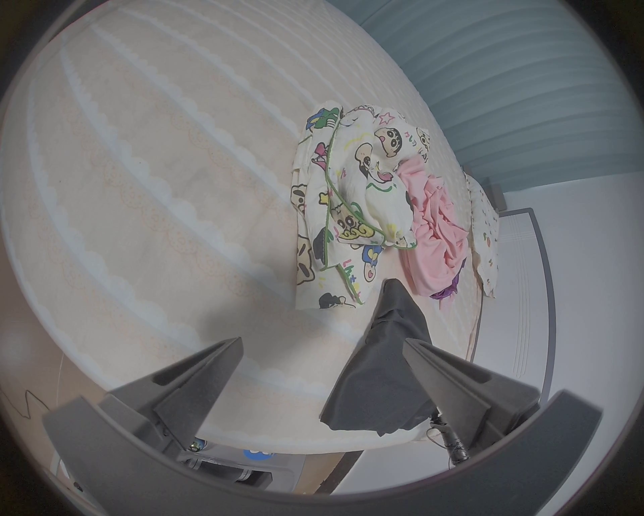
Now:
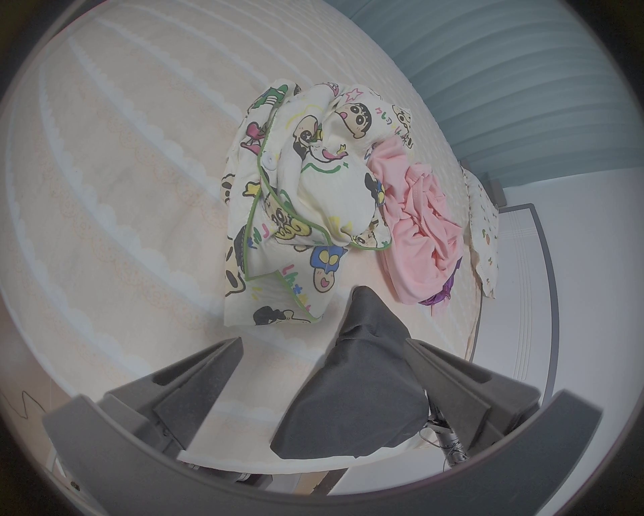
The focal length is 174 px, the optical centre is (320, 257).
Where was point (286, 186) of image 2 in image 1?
[359, 200]
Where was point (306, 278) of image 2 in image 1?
[359, 270]
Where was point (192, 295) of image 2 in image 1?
[270, 284]
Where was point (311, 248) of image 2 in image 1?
[362, 246]
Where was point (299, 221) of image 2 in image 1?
[367, 226]
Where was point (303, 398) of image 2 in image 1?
[350, 372]
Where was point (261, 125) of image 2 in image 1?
[326, 145]
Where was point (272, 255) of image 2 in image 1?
[338, 251]
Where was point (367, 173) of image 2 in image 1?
[406, 191]
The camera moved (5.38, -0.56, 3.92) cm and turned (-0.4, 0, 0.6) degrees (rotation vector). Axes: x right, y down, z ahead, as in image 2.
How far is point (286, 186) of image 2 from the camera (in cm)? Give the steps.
Match in image 1: (359, 200)
Lens distortion: small
Without the rotation = (359, 200) rotated by (0.4, 0, -0.6) degrees = (358, 198)
Shift in x = 358 - 286 = 72 px
Pixels from centre = 358 - 320 = 38 px
Depth = (focal length · move right - pixels from centre · move ahead) / shift = (174 · 5.38 - 38 · 3.92) / 72 = (936.12 - 148.96) / 72 = 787.16 / 72 = 10.9 cm
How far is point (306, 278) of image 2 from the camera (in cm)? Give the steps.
Match in image 1: (359, 270)
Lens distortion: small
Without the rotation = (359, 270) rotated by (0.4, 0, -0.6) degrees = (359, 268)
Shift in x = 359 - 306 = 53 px
Pixels from centre = 359 - 320 = 39 px
Depth = (focal length · move right - pixels from centre · move ahead) / shift = (174 · 5.38 - 39 · 3.92) / 53 = (936.12 - 152.88) / 53 = 783.24 / 53 = 14.8 cm
